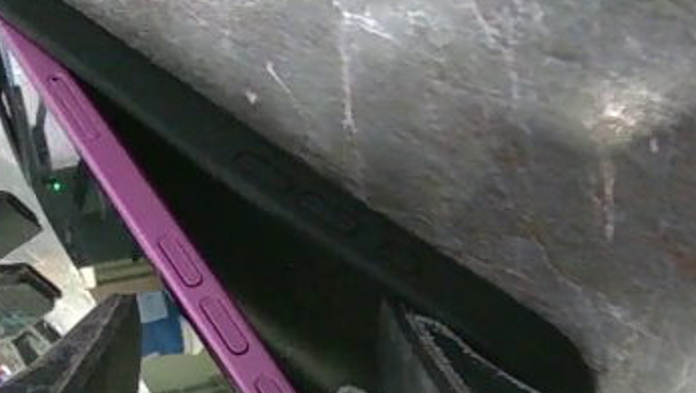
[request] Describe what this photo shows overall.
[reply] A black case with raised side buttons lies at a slant across a worn, scratched grey surface, and a purple-edged phone is angled away from it. Dark grey gripper fingers show at the bottom of the view. A cluttered, blurry room with a small green light can be seen on the left.
[request] Depth of the black rubbery phone case @ <329, 231> from the viewer, in cm? Number only.
[reply] 14.3
[request] For my depth test, please say which of the point at <588, 299> and the point at <578, 43> is the farther object.
[reply] point at <588, 299>
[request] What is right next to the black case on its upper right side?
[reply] A scratched, mottled grey surface is right next to it.
[request] So how far away from us is the point at <652, 3> in this picture, in cm? Number only.
[reply] 9.0
[request] In this photo, does the point at <301, 335> lie less than 9 cm from the point the shot was taken from?
[reply] No
